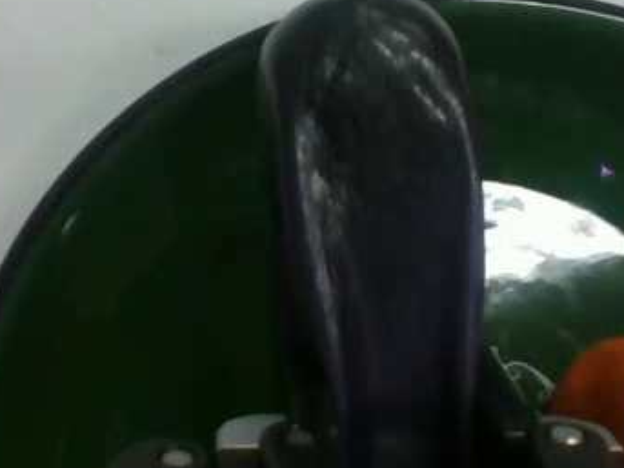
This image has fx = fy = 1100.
Please determine how far apart the green plate @ 115,317 and point 408,447 are.
[A] 0.110 m
[B] 0.072 m
-> [A]
Estimate depth: the eggplant @ 381,261.
[A] 0.157 m
[B] 0.272 m
[C] 0.471 m
-> [A]
Does point 606,310 or point 408,447 sit farther from the camera?
[A] point 408,447
[B] point 606,310
-> [B]
How far are the eggplant @ 381,261 and point 606,310 from each other?
[A] 0.125 m
[B] 0.548 m
[C] 0.262 m
[D] 1.149 m
-> [A]
Camera distance of the green plate @ 115,317?
[A] 0.117 m
[B] 0.055 m
[C] 0.026 m
[D] 0.249 m
-> [D]
Distance between point 117,135 and point 615,79 please
[A] 0.117 m
[B] 0.193 m
-> [A]
